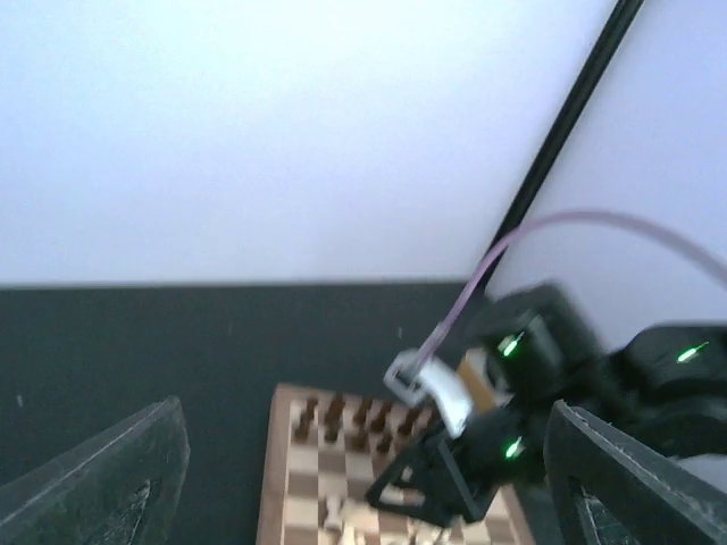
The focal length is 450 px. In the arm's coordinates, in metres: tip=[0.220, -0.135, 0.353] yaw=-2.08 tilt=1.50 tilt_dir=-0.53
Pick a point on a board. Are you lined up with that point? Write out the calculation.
Board: pixel (311, 470)
Where the gripper would land if it went straight down: below the image
Error right in the image ~ 0.048 m
Error up in the image ~ 0.230 m
Image right, in the arm's axes = (cos(yaw), sin(yaw)) = (cos(-2.08), sin(-2.08)) = (-0.487, -0.873)
Image up, in the arm's axes = (-sin(yaw), cos(yaw)) = (0.873, -0.487)
Move = error right * image right + error up * image up = 0.048 * (-0.487, -0.873) + 0.230 * (0.873, -0.487) = (0.177, -0.154) m
Goal = tip + move = (0.220, -0.135) + (0.177, -0.154) = (0.397, -0.289) m
Distance to move = sqrt(0.177**2 + (-0.154)**2) = 0.235 m
Lined up (within 0.02 m)? 0.235 >= 0.02, so no
